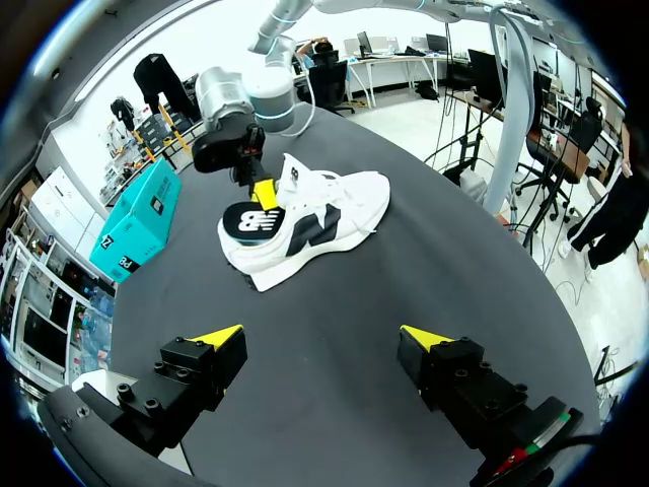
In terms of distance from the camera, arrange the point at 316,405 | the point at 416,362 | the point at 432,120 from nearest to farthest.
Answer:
the point at 416,362
the point at 316,405
the point at 432,120

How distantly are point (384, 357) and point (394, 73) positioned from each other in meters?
4.336

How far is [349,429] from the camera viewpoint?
0.186m

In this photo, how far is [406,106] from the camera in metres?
2.419

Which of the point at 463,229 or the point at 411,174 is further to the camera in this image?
the point at 411,174

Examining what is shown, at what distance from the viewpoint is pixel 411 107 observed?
2.362m

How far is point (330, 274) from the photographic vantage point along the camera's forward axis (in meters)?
0.317

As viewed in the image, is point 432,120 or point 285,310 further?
point 432,120

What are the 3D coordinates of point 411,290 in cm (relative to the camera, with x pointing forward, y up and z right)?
(27.0, -5.7, 12.0)

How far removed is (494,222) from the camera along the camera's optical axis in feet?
0.943

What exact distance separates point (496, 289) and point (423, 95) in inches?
146.08

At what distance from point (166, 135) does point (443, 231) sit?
10.373 ft

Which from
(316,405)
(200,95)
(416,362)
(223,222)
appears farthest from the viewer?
(200,95)

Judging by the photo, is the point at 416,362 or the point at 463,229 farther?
the point at 463,229

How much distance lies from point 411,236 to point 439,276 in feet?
0.262

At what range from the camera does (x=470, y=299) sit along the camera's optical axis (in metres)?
0.236

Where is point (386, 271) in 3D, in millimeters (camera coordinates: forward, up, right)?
(297, -32, 92)

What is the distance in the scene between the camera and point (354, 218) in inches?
12.41

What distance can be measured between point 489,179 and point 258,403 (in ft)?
6.280

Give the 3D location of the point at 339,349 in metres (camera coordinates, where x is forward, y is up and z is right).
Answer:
(0.251, -0.128, 0.021)

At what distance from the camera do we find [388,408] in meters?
0.191

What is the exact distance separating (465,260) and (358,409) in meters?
0.254

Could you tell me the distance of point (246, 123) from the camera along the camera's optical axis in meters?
0.286
